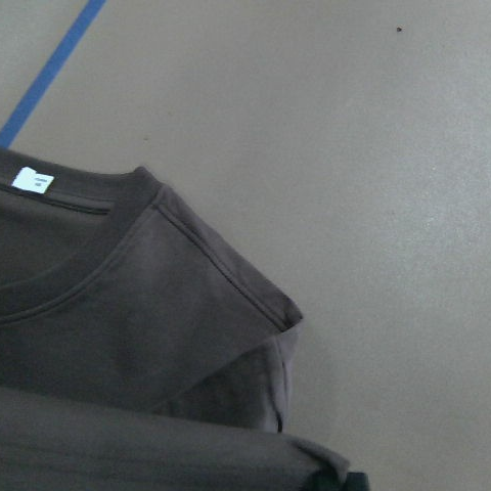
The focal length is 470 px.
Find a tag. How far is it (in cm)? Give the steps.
Position in the image: (29, 181)
Edges: (16, 175), (47, 186)
Size in pixels = sqrt((47 - 16)^2 + (186 - 175)^2) = 33 px
Actual size ≈ 1.9 cm
Distance = focal length * actual size / size in pixels = 470 * 1.9 / 33 = 27.1 cm
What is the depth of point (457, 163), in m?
0.28
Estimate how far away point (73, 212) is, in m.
0.26
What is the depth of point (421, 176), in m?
0.28
